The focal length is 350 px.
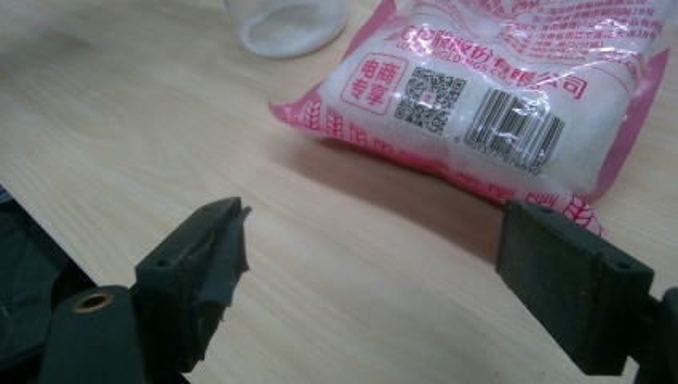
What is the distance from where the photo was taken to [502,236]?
9.5 centimetres

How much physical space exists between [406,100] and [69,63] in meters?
0.278

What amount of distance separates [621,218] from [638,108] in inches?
1.78

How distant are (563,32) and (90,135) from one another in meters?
0.255

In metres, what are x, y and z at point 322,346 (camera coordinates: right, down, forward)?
(-0.006, 0.056, 0.126)

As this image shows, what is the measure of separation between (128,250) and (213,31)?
0.185 metres

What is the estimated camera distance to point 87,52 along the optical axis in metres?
0.275

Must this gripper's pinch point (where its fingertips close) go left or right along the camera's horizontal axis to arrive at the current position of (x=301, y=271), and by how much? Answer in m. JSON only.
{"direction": "left", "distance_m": 0.024}

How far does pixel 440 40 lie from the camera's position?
0.446 feet

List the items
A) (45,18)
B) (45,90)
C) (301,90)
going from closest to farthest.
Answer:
(301,90)
(45,90)
(45,18)

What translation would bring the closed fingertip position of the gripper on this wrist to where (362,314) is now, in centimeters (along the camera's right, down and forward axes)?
(0.0, 4.0, 1.9)

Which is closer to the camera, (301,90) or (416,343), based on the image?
(416,343)

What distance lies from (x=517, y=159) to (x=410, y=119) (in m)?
0.041

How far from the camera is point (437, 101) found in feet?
0.425

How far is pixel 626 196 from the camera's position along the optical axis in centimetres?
14.5

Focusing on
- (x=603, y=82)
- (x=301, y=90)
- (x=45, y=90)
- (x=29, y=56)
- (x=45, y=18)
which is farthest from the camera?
(x=45, y=18)

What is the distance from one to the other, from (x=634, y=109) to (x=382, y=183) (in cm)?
10.5

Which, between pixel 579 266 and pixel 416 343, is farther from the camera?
pixel 416 343

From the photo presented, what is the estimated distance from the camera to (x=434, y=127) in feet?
0.428

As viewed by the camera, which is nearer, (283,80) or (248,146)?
(248,146)

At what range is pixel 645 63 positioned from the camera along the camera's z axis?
129 mm

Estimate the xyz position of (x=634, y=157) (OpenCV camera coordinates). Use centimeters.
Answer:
(13.3, -1.5, 15.5)

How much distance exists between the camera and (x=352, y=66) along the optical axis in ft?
0.507

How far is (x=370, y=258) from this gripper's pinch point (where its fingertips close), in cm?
3.8

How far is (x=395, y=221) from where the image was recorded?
15.2 cm

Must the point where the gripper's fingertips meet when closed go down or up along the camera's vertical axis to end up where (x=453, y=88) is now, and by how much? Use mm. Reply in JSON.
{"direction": "up", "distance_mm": 44}

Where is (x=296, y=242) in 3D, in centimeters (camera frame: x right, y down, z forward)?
(-1.8, 2.2, 15.2)
